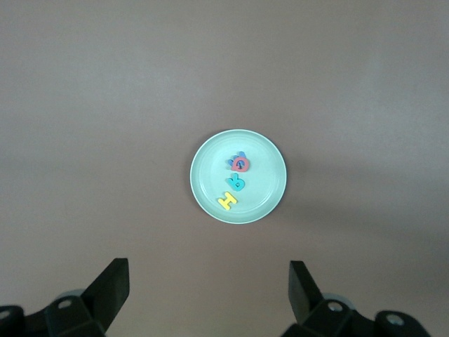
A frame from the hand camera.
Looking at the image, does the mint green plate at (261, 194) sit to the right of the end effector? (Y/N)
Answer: Y
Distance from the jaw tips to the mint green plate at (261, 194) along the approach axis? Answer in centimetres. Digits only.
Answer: 42.5
